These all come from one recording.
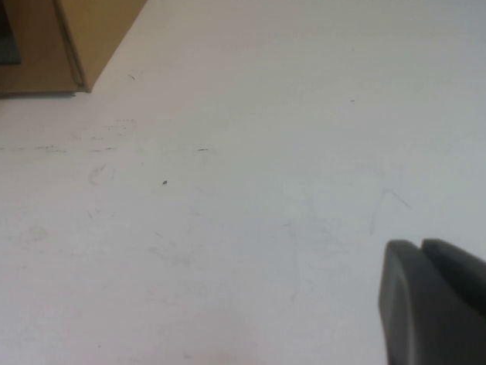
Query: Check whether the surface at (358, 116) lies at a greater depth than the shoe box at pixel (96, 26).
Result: No.
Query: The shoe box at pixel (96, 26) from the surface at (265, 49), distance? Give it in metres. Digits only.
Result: 0.175
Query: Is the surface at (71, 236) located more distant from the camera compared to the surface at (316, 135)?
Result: No.
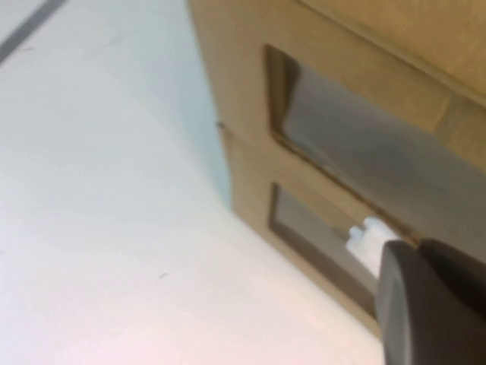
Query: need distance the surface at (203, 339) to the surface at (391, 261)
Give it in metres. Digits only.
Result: 0.332
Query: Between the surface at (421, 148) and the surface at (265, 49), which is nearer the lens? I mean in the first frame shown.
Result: surface at (421, 148)
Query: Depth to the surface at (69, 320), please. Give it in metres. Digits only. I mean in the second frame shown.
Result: 0.425
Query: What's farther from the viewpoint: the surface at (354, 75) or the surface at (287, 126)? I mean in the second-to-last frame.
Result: surface at (354, 75)
